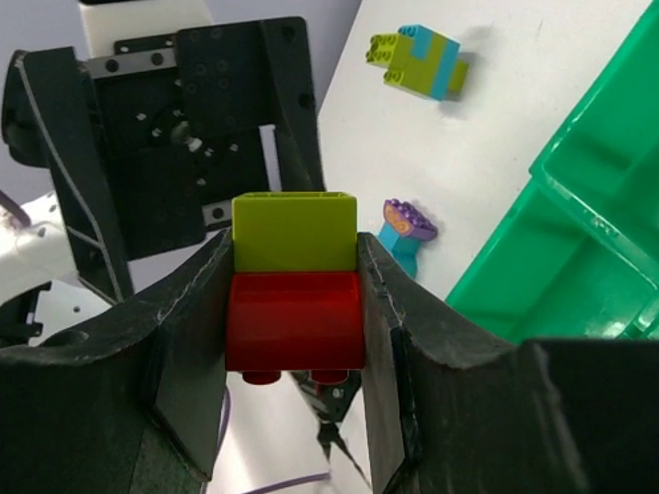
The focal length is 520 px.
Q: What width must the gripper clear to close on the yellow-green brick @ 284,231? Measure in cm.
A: Best guess: 2.0 centimetres.
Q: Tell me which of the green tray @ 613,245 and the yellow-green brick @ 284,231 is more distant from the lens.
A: The green tray is more distant.
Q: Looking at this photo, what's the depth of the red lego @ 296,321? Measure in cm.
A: About 11.9 centimetres.
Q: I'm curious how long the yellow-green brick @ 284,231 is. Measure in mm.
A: Best guess, 31 millimetres.
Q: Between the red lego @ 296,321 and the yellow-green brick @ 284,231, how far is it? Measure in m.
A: Looks like 0.024 metres.
